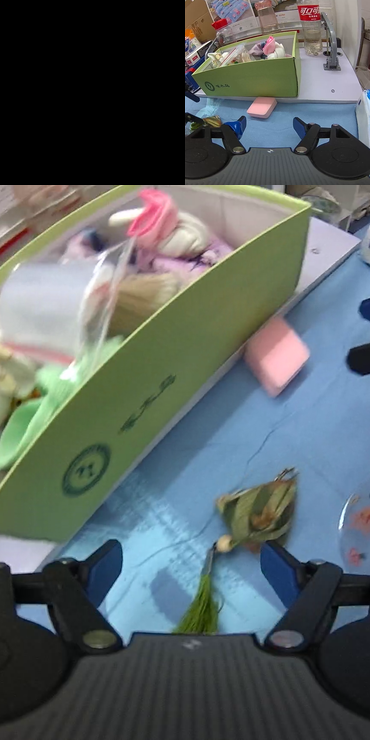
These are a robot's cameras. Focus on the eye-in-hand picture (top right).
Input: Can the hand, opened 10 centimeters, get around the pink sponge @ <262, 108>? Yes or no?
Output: yes
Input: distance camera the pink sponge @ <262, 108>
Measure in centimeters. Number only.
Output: 21.1
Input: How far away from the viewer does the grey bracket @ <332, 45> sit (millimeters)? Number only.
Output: 192
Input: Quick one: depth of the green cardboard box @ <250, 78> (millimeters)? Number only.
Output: 203
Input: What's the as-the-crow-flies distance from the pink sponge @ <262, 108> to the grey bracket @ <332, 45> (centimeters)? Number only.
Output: 20.5
